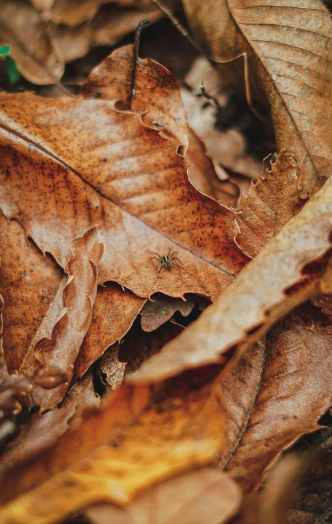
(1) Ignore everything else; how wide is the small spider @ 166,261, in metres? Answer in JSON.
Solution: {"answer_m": 0.010}
